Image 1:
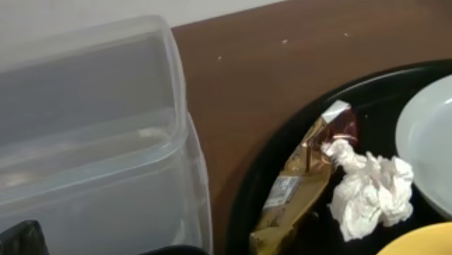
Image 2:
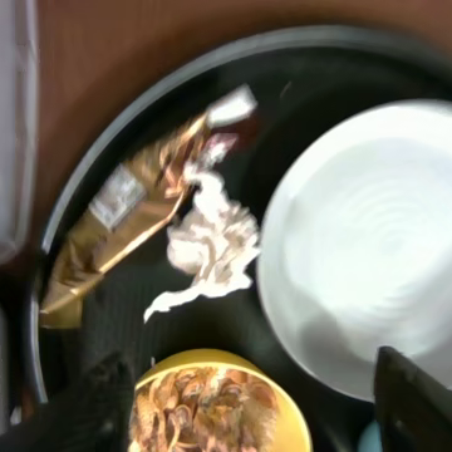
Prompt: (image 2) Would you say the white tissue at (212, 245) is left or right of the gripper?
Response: left

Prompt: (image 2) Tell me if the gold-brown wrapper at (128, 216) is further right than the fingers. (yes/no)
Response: No

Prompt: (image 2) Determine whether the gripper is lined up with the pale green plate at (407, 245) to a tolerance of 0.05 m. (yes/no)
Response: No

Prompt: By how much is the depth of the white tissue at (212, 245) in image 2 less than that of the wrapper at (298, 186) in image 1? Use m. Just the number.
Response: 0.081

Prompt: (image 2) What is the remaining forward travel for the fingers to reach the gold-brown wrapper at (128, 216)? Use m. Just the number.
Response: 0.132

